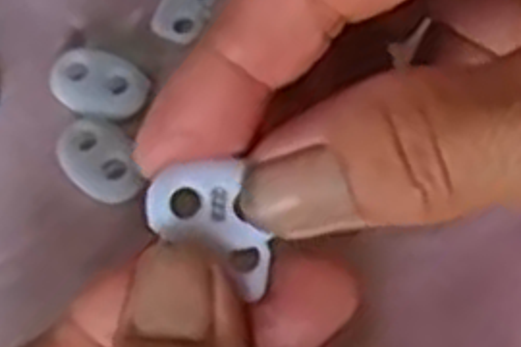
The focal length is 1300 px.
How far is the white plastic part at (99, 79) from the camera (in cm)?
29.7
